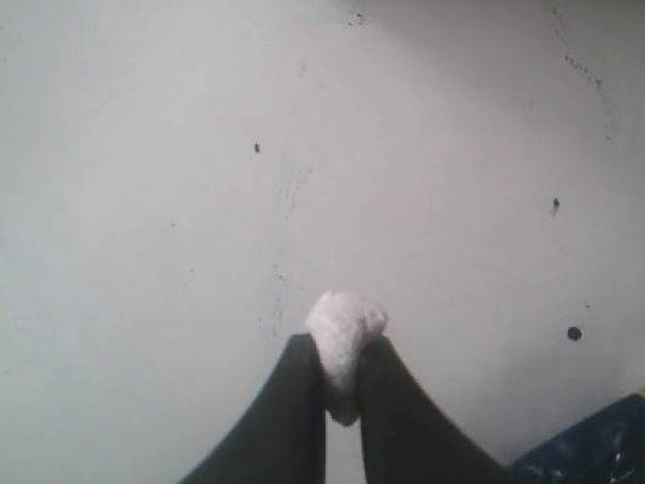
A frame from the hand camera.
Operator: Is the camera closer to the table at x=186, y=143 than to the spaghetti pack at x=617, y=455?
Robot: no
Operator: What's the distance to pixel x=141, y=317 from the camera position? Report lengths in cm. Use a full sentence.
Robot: The camera sees pixel x=141, y=317 at a depth of 21.9 cm.
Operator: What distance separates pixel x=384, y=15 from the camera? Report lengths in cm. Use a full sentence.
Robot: The distance from the camera to pixel x=384, y=15 is 20.8 cm.
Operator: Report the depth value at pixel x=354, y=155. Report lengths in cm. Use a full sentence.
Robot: From where the picture was taken, pixel x=354, y=155 is about 20.8 cm away.
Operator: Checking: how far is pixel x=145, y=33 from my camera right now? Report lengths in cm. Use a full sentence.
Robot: Pixel x=145, y=33 has a depth from the camera of 22.3 cm.
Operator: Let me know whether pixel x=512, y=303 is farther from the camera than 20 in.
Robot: no
